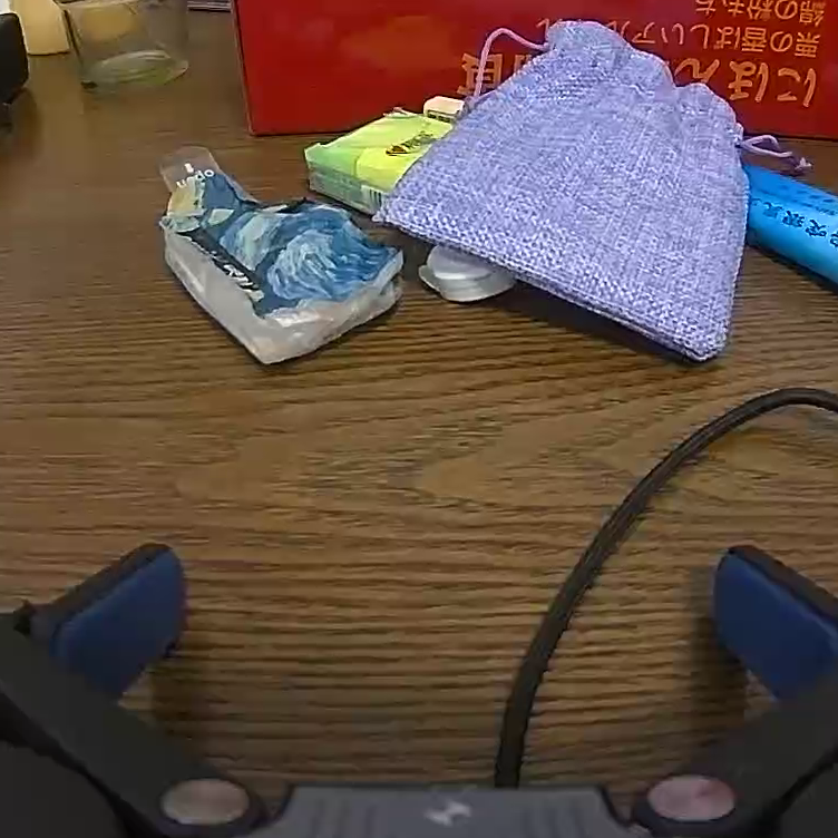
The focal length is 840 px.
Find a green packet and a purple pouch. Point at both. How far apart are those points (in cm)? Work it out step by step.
Green packet: at (377, 152), depth ≈ 26.7 cm
Purple pouch: at (594, 185), depth ≈ 23.1 cm
Offset across the image ≈ 6.7 cm
Depth offset = 26.7 − 23.1 = 3.6 cm
Straight-line distance = √(offset across the image² + depth offset²) = √(6.7² + 3.6²) = 7.6 cm
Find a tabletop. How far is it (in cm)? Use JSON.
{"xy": [15, 452], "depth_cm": 18.2}
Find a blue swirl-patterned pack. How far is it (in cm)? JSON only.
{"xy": [282, 269], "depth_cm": 21.8}
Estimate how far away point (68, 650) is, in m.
0.10
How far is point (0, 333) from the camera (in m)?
0.22
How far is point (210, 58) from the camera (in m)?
0.42
